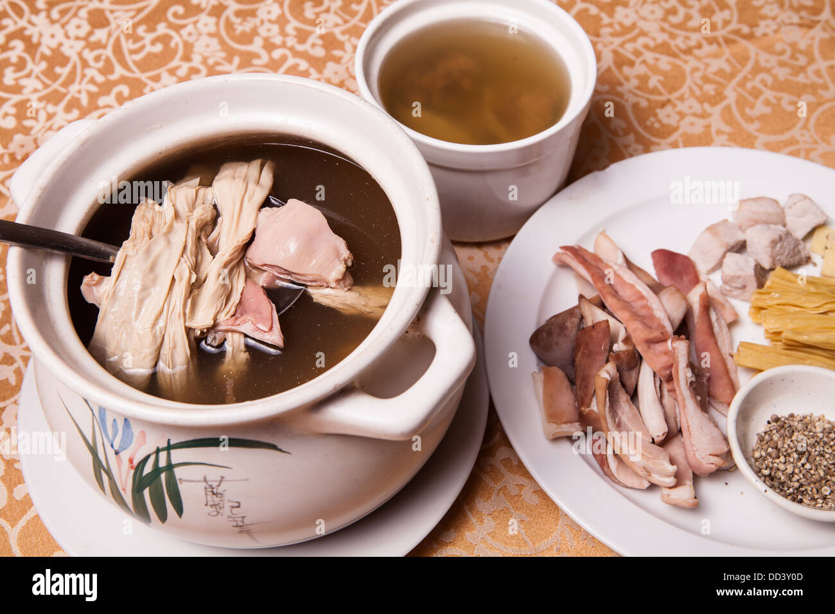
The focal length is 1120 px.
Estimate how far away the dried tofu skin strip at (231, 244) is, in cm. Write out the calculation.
Opposite edges: (248, 162), (202, 330)
Actual size ≈ 8.7 cm
Size in pixels = sqrt((248 - 202)^2 + (330 - 162)^2) = 174 px
Distance = focal length * actual size / size in pixels = 1120 * 8.7 / 174 = 56.0 cm
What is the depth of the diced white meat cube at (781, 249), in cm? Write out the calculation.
Opposite edges: (747, 249), (808, 250)
Actual size ≈ 3.8 cm
Size in pixels = sqrt((808 - 747)^2 + (250 - 249)^2) = 61 px
Distance = focal length * actual size / size in pixels = 1120 * 3.8 / 61 = 69.8 cm
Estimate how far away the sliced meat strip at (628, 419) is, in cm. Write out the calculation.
Opposite edges: (600, 370), (670, 486)
Actual size ≈ 7.5 cm
Size in pixels = sqrt((670 - 600)^2 + (486 - 370)^2) = 135 px
Distance = focal length * actual size / size in pixels = 1120 * 7.5 / 135 = 62.2 cm
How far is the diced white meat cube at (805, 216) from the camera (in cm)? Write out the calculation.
Opposite edges: (790, 195), (821, 225)
Actual size ≈ 2.7 cm
Size in pixels = sqrt((821 - 790)^2 + (225 - 195)^2) = 43 px
Distance = focal length * actual size / size in pixels = 1120 * 2.7 / 43 = 70.3 cm
